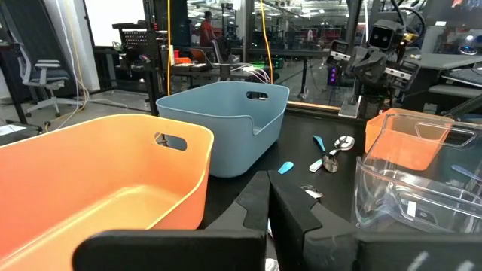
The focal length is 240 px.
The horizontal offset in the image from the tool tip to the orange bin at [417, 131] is 29.4 centimetres to the right.
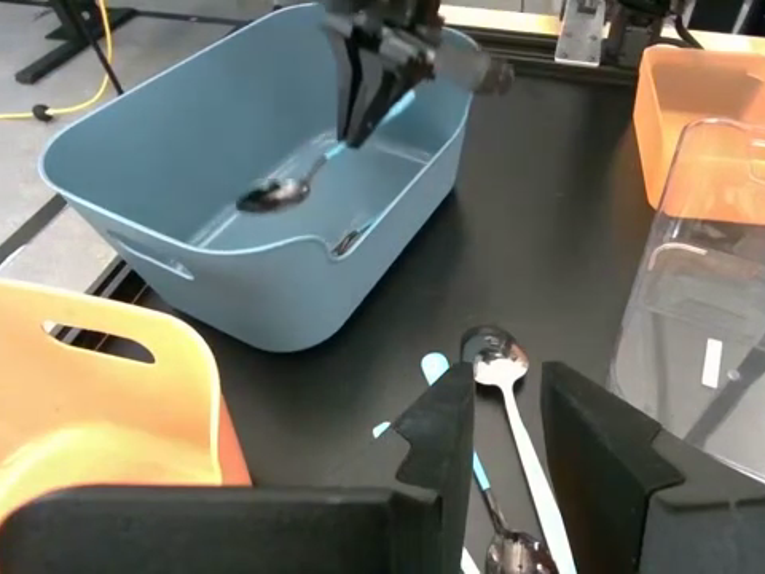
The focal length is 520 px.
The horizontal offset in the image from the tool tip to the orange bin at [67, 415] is 23.5 centimetres to the left.
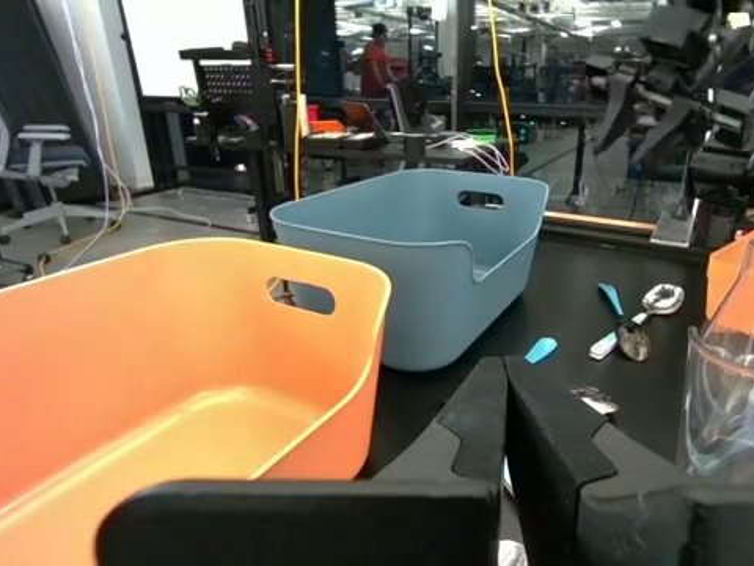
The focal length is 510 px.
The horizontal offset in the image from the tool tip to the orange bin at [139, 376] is 22.0 centimetres to the left.
